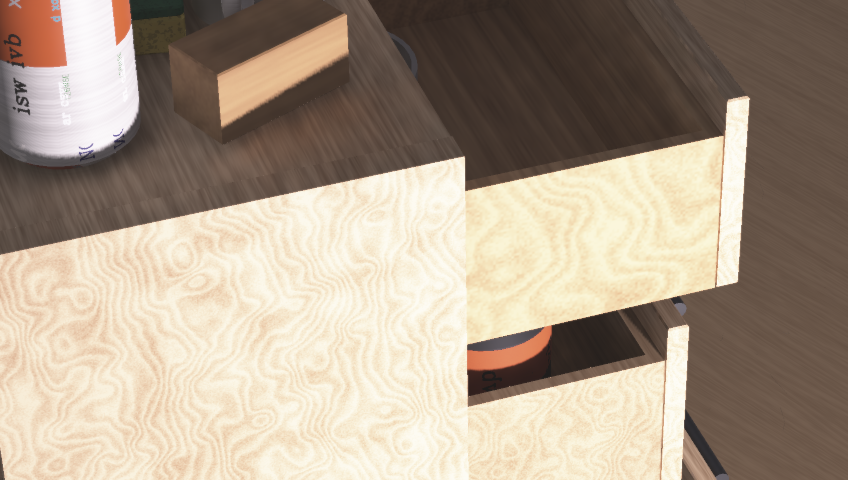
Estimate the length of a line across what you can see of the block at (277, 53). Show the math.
Physical span ≈ 9.3 cm
Edges: (174, 105), (346, 19)
Span in pixels = √((346 - 174)² + (105 - 19)²) = 192 px
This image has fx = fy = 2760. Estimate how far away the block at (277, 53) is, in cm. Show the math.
Depth = focal length · physical span / span in pixels = 2760 · 9.3 / 192 = 133.7 cm
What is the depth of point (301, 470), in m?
1.393
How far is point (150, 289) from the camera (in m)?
1.295
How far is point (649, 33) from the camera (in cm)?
146.8
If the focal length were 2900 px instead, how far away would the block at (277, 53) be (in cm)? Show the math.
Depth = focal length · physical span / span in pixels = 2900 · 9.3 / 192 = 140.5 cm
